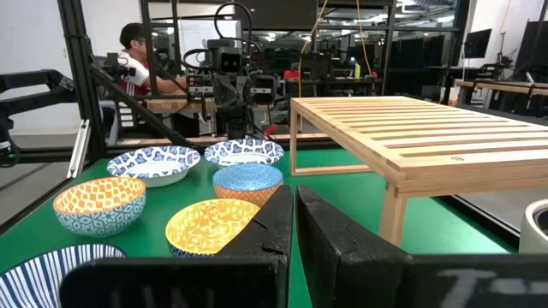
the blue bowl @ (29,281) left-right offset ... Left: 10 inches
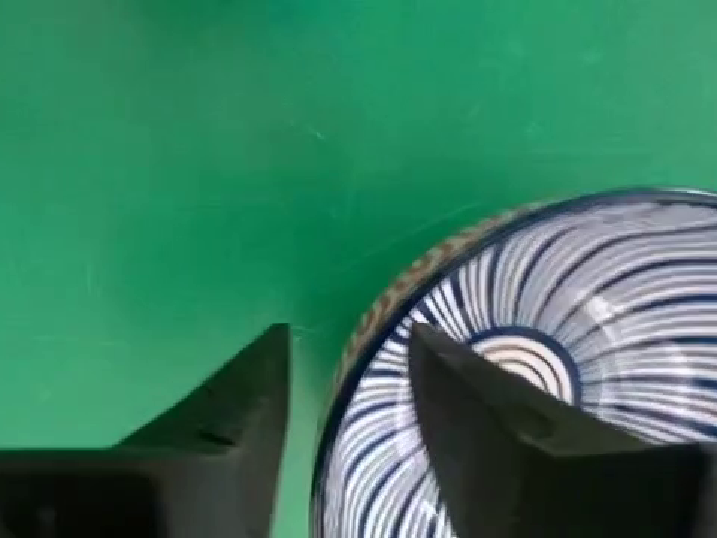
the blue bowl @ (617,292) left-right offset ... Right: 3 inches
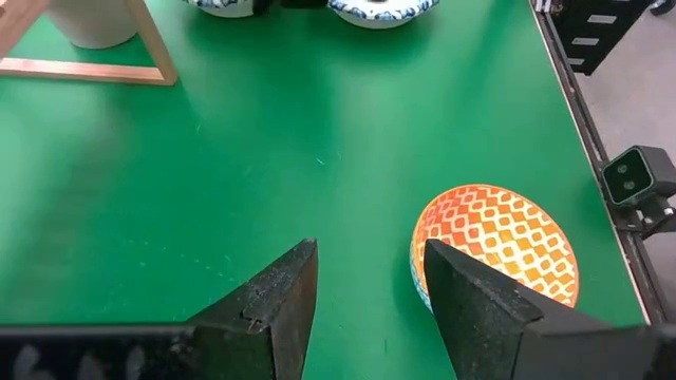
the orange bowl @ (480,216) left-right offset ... Right: 4 inches
